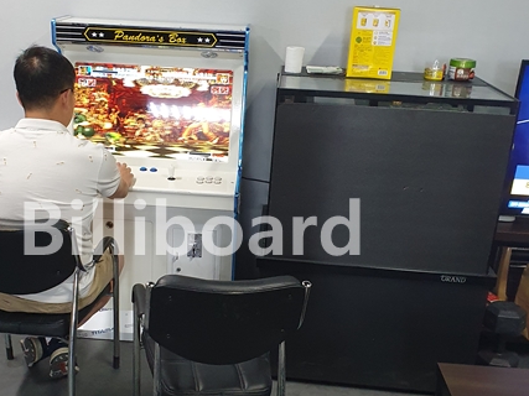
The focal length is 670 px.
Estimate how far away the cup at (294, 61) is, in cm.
276.2
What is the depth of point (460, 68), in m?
2.615
